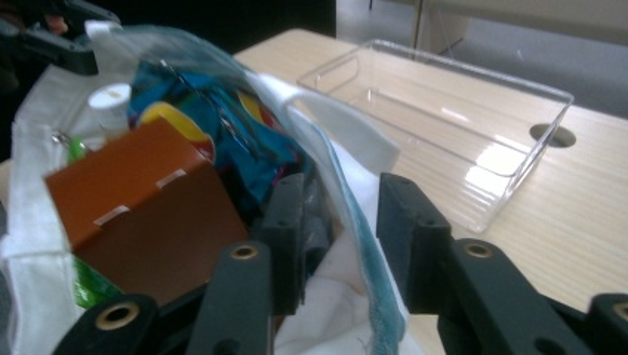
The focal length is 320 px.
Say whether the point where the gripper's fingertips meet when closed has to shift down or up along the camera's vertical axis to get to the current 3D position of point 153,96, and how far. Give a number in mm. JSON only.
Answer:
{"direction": "up", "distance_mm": 58}

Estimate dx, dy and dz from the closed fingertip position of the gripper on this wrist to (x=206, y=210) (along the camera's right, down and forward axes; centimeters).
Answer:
(-6.3, 1.0, 4.9)

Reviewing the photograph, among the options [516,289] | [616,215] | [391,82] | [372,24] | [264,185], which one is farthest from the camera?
[372,24]

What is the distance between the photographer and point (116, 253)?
13.6 centimetres

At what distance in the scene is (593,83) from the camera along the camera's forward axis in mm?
1552

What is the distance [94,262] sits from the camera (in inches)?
5.15

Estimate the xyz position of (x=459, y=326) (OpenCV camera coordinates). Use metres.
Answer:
(0.030, 0.031, 0.067)

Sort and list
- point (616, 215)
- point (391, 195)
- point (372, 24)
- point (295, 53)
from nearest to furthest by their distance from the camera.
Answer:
point (391, 195) → point (616, 215) → point (295, 53) → point (372, 24)

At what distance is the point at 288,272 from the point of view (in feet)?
0.242

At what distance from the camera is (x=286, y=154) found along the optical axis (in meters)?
0.187

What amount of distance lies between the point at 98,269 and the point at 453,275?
0.138m

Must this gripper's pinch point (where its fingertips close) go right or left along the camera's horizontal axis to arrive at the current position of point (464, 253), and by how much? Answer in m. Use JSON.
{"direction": "right", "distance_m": 0.023}

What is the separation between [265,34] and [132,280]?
5.141 ft

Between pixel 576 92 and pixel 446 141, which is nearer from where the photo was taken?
pixel 446 141

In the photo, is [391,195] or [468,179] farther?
[468,179]

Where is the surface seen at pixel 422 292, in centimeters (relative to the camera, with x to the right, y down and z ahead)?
(2.7, 2.8, 7.9)

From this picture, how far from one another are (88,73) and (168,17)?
1.179 metres

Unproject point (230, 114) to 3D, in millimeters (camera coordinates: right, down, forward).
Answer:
(-50, -38, 191)

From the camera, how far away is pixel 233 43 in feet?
4.726

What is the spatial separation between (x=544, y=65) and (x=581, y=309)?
1.907 metres

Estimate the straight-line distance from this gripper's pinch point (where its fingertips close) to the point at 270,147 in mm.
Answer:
88

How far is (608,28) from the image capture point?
3.781 feet

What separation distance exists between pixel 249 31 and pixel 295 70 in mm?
1042

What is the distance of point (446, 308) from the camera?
7.2cm

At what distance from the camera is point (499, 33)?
2016 millimetres

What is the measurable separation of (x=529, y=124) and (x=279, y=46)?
462mm

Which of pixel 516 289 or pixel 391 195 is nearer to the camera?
pixel 516 289
